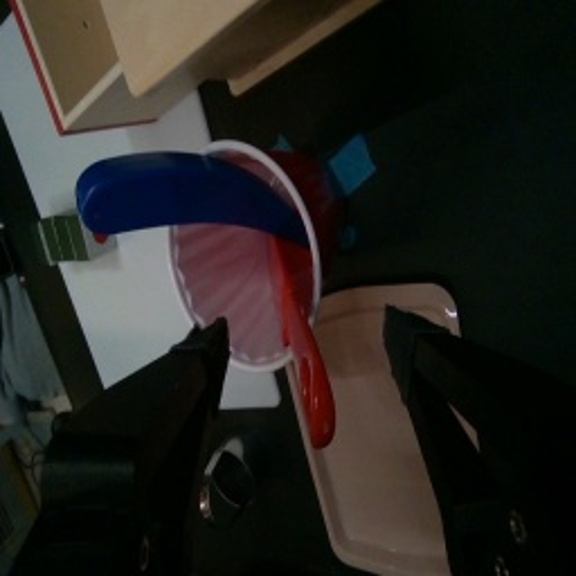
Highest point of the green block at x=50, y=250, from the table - 3.3 centimeters
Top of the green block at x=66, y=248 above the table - 3.3 centimeters
